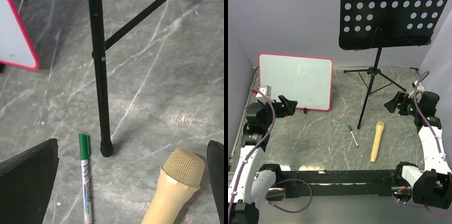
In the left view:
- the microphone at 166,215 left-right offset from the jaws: right: 3.4 cm
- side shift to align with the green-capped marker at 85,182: left: 8.0 cm
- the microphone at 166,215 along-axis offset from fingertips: 1.9 cm
